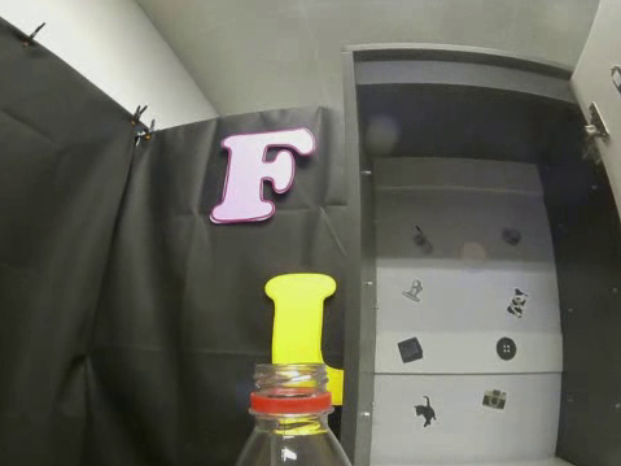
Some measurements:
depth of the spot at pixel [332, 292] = 89.0 cm
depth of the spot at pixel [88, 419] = 86.8 cm
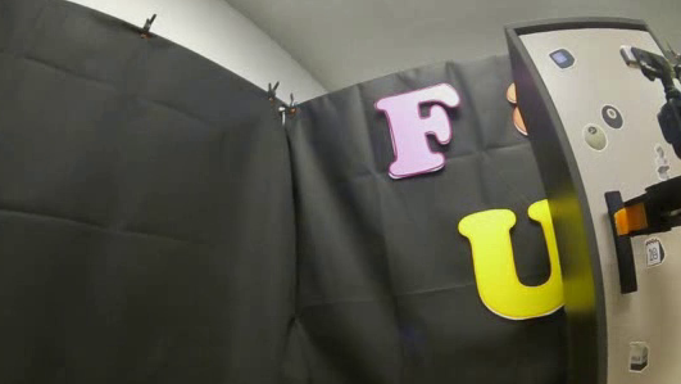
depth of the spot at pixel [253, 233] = 119.3 cm
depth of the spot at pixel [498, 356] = 87.1 cm
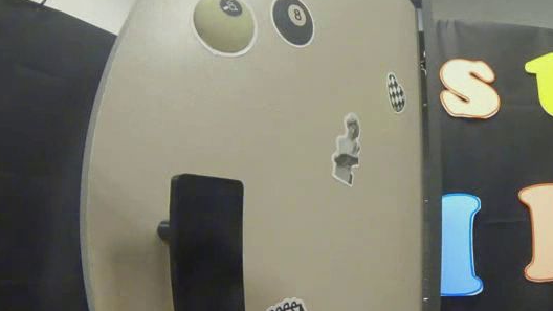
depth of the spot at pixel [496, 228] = 68.4 cm
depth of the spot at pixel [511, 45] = 85.6 cm
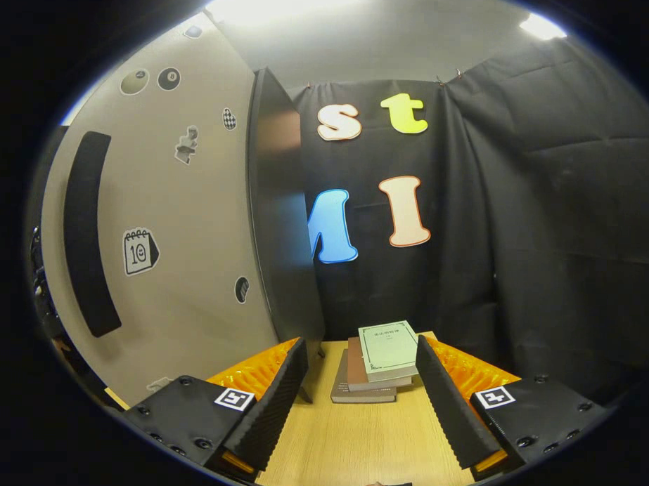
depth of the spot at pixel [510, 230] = 57.6 cm
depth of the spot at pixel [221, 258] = 29.3 cm
